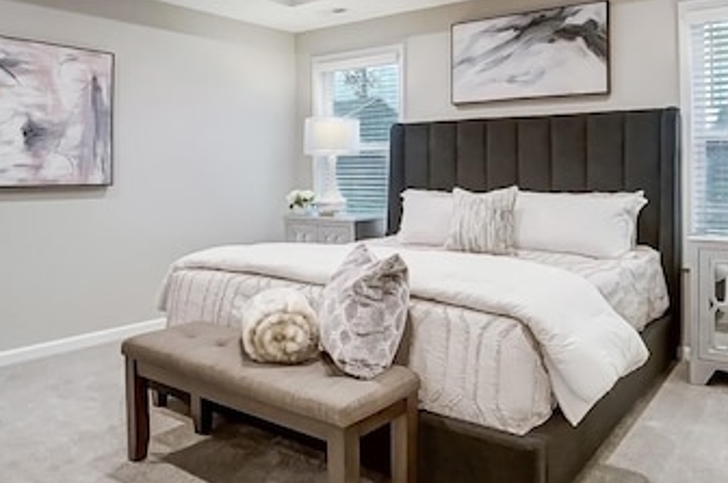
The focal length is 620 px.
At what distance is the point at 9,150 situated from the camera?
4.04 meters

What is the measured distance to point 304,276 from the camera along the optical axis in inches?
109

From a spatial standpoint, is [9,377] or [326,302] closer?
[326,302]

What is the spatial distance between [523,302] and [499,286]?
0.16 meters

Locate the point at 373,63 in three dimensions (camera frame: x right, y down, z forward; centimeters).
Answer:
(10, -154, 522)

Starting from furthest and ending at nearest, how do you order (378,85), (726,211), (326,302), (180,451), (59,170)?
(378,85) → (59,170) → (726,211) → (180,451) → (326,302)

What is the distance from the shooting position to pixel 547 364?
2.06 metres

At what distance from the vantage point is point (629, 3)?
3.74 meters

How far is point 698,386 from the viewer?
3.30 m

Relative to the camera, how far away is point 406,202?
4356 millimetres

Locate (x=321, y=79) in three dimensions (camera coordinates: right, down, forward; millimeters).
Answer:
(-371, -1505, 5608)

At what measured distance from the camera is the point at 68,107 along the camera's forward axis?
426cm

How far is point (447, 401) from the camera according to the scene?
221 centimetres

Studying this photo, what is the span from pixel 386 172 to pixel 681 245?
8.06 ft

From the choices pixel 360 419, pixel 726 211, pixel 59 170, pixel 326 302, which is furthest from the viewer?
pixel 59 170

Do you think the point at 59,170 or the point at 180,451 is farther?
the point at 59,170

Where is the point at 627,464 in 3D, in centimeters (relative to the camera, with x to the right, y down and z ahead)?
(106, 88, 251)

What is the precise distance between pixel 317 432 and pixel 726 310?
2405 millimetres

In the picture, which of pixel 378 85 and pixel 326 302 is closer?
pixel 326 302

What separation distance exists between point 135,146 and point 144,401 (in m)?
2.50

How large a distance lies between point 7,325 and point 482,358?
331 centimetres

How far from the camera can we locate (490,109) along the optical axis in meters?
4.49

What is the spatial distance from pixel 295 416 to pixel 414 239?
2.27m
